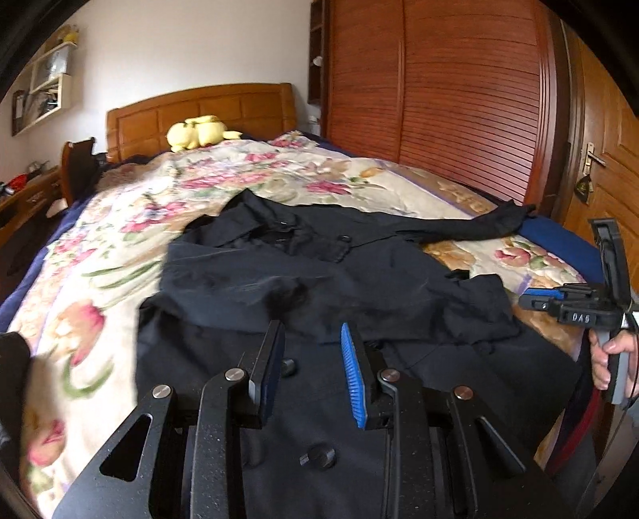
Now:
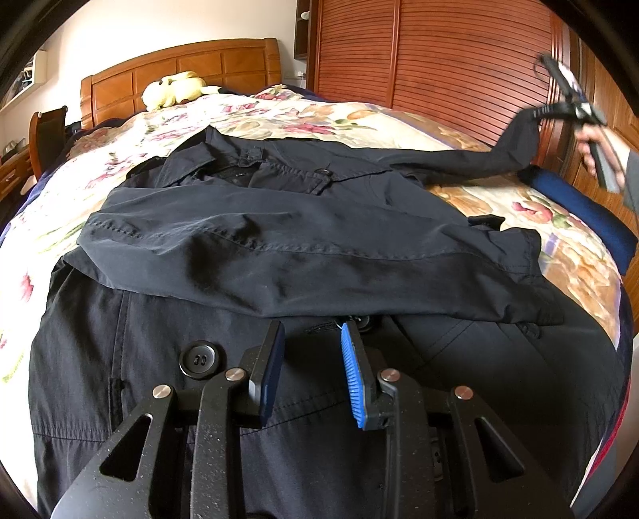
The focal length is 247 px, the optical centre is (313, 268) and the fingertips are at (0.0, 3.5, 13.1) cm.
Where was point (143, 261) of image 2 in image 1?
[230, 309]
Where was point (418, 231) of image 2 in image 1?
[410, 287]
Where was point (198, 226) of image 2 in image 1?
[266, 286]
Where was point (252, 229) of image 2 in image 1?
[302, 288]
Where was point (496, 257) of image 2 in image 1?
[464, 298]
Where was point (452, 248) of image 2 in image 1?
[431, 297]
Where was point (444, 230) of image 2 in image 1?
[427, 286]
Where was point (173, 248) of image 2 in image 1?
[255, 302]
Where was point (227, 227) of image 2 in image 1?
[287, 288]
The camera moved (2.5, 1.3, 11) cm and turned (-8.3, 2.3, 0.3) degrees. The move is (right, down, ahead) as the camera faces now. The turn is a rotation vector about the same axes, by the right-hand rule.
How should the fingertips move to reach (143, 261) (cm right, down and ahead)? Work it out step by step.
In image 1: (230, 309)
Lens distortion: too large to triangulate
Depth ≈ 14.7 cm
Right of the camera ≈ -12.2 cm
Down from the camera ≈ -0.5 cm
From the fingertips = (right, down, depth) - fingertips = (-12.2, -0.5, 14.7) - (0.0, 3.5, 13.1) = (-12.2, -4.0, 1.6) cm
Between the fingers? no
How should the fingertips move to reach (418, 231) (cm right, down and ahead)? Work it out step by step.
In image 1: (410, 287)
Lens distortion: too large to triangulate
Depth ≈ 19.1 cm
Right of the camera ≈ 8.8 cm
Down from the camera ≈ -3.0 cm
From the fingertips = (right, down, depth) - fingertips = (8.8, -3.0, 19.1) - (0.0, 3.5, 13.1) = (8.8, -6.5, 6.0) cm
Between the fingers? no
